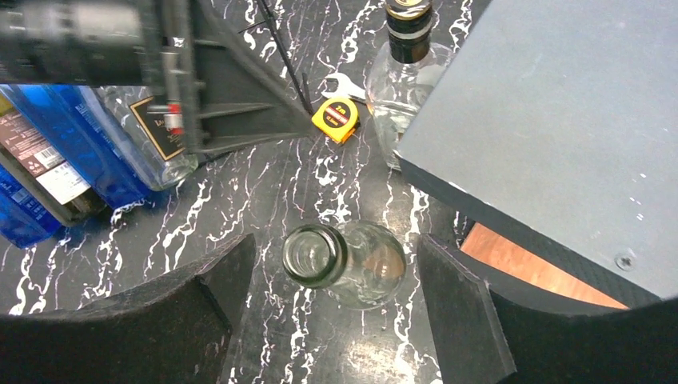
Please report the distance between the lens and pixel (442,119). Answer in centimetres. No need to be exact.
16 centimetres.

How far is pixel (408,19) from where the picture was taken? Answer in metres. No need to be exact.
0.21 metres.

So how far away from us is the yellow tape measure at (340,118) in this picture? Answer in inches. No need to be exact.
19 inches.

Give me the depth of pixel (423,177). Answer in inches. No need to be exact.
7 inches.

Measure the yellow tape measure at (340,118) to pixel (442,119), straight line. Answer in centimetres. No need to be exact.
33 centimetres.

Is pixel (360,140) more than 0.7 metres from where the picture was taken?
No.

